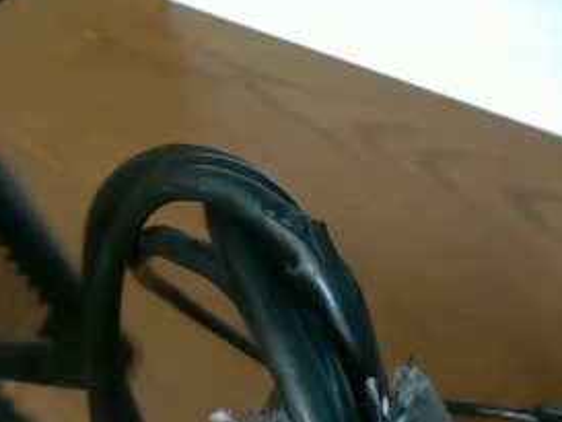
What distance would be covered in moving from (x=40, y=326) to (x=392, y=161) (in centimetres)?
54.3

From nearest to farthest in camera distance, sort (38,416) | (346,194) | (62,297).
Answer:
1. (62,297)
2. (38,416)
3. (346,194)

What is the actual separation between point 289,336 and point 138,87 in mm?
856

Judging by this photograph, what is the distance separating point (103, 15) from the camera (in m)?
1.044

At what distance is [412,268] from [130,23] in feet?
2.250

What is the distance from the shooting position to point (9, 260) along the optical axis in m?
0.193

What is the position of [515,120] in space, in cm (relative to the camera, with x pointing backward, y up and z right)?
(-71.1, 9.9, 25.7)

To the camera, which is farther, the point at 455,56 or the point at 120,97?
the point at 120,97

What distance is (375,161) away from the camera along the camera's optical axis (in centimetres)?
70.2

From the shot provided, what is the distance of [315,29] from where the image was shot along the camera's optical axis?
87.7 cm

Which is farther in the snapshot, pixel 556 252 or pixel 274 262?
pixel 556 252

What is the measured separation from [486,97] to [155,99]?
0.416 m

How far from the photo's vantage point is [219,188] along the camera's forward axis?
0.103 meters

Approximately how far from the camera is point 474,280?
0.557 meters

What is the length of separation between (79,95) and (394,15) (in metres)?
0.431

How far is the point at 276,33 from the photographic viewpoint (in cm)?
94.5

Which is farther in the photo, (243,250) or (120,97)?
(120,97)

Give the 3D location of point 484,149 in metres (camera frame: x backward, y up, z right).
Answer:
(-0.684, 0.065, 0.214)

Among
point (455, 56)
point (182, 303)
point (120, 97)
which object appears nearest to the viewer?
point (182, 303)

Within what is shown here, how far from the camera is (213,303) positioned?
0.592 metres

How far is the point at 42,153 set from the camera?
82.2 cm

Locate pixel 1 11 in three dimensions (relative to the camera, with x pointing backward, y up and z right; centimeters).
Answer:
(-94.5, 27.3, -37.9)

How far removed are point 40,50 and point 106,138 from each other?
273 millimetres
